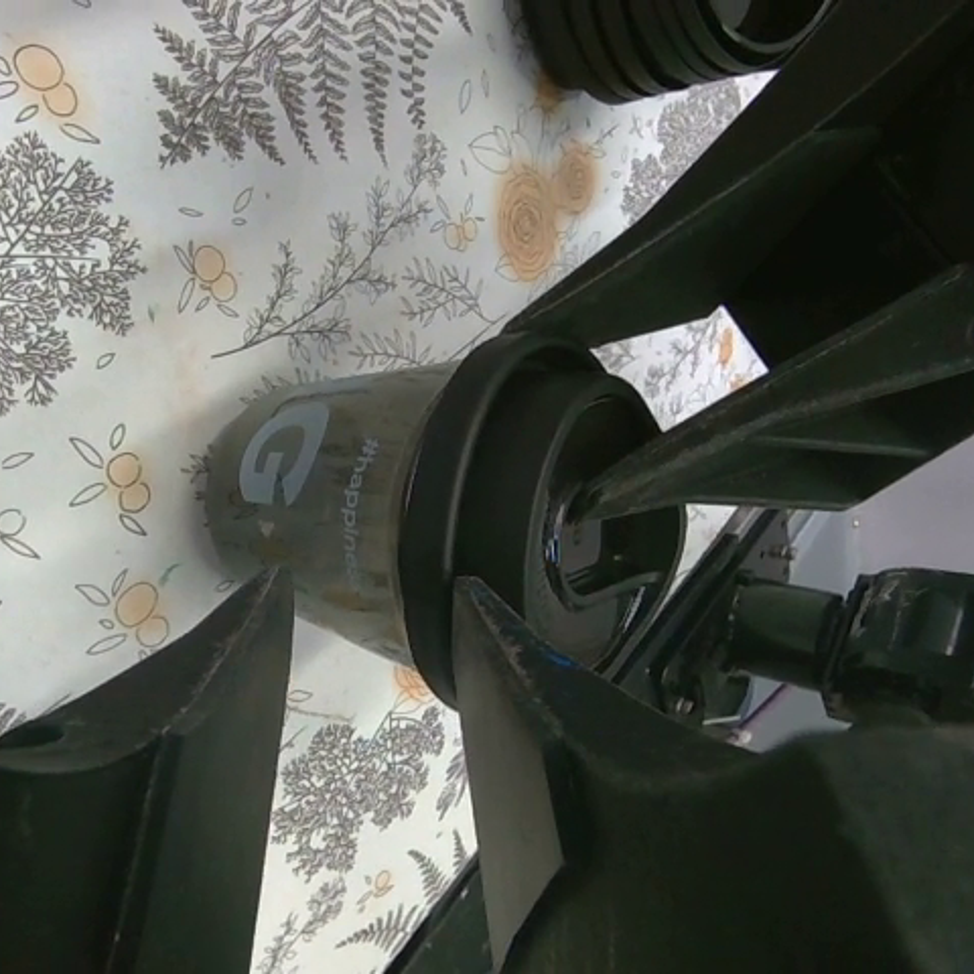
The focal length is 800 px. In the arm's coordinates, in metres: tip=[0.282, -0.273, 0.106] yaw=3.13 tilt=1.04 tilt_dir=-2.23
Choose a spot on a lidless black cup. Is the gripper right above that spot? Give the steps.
Lidless black cup: pixel (388, 485)
Where the gripper would land: (130, 533)
Error right in the image ≈ 0.013 m
Error up in the image ≈ 0.018 m
Image right, in the arm's axes = (cos(yaw), sin(yaw)) = (cos(3.13), sin(3.13)) = (-1.000, 0.012)
Image up, in the arm's axes = (-sin(yaw), cos(yaw)) = (-0.012, -1.000)
Move = error right × image right + error up × image up = 0.013 × (-1.000, 0.012) + 0.018 × (-0.012, -1.000) = (-0.013, -0.018) m
New position = tip + move = (0.282, -0.273) + (-0.013, -0.018) = (0.269, -0.291) m
Distance to move = √((-0.013)² + (-0.018)²) = 0.022 m
Lined up (within 0.02 m)? 0.022 ≥ 0.02, so no
